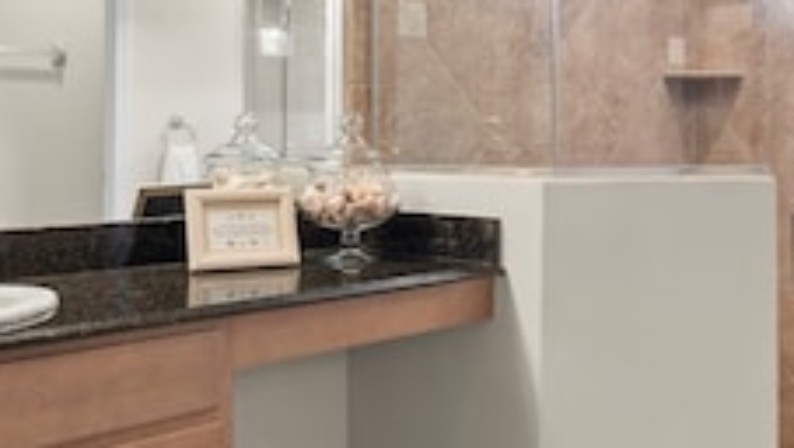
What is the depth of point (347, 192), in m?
2.22
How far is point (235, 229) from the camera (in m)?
2.10
